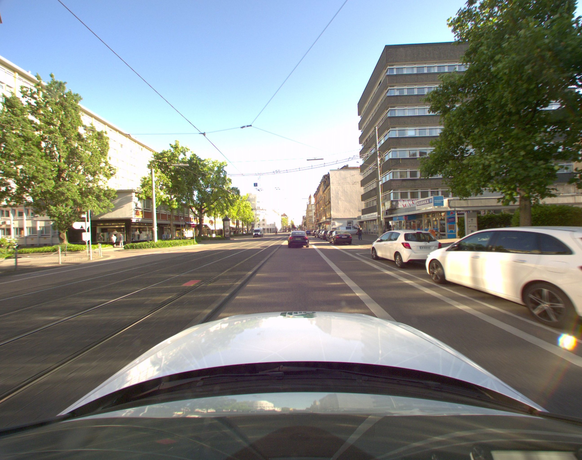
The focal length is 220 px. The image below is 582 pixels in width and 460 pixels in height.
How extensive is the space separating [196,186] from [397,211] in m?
32.3

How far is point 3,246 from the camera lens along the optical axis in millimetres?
18605

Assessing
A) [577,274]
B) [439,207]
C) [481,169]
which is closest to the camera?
[577,274]

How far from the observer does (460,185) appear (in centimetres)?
1198

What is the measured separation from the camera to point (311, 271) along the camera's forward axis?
7.72 metres

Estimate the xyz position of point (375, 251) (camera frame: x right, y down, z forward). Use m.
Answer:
(4.08, 1.16, 11.03)

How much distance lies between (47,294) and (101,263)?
8.58 meters

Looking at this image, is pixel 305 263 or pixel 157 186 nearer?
pixel 305 263

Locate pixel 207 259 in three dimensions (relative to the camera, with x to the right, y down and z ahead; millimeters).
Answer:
(-4511, 1561, 11262)

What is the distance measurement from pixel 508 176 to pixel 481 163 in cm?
94

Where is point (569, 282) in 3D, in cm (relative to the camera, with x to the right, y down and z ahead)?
(395, 76, 313)

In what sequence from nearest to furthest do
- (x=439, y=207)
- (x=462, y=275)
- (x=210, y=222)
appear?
1. (x=462, y=275)
2. (x=439, y=207)
3. (x=210, y=222)

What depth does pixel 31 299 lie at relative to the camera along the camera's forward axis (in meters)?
4.93

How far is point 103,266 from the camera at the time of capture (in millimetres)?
11192

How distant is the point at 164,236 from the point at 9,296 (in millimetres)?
37329

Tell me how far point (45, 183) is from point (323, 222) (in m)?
53.3

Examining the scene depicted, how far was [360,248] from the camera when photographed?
1682cm

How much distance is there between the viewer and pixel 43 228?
137ft

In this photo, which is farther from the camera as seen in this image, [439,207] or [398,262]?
[439,207]

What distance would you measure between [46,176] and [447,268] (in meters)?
36.7

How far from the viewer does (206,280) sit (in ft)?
20.6

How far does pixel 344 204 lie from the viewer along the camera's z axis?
173 ft

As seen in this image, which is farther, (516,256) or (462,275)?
(462,275)
